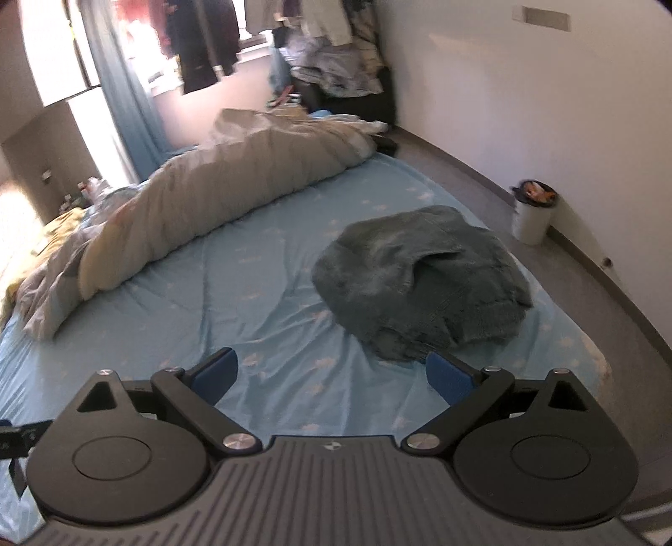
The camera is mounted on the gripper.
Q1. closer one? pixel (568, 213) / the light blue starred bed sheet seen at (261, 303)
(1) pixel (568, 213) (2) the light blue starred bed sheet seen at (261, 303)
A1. 2

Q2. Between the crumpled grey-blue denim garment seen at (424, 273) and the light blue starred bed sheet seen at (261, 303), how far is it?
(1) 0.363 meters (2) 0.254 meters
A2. 1

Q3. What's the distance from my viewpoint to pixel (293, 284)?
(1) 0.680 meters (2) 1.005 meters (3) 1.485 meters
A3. 1

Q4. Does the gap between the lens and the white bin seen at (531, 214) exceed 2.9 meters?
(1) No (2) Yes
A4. 1

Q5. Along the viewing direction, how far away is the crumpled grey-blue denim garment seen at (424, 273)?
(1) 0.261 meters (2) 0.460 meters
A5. 2

